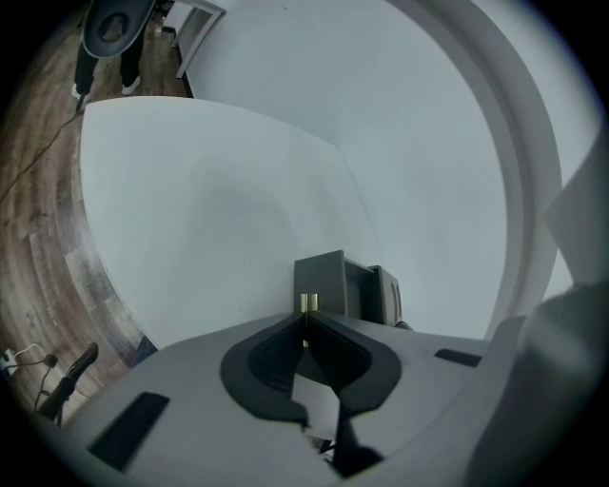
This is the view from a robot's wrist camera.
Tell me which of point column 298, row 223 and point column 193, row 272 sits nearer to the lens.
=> I'd say point column 193, row 272.
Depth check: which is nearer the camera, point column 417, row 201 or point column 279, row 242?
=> Pretty sure it's point column 279, row 242.
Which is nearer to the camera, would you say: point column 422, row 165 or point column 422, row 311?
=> Should be point column 422, row 165.
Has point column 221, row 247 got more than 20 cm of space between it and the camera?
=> no
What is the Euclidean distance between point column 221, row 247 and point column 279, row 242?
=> ~6.3 cm
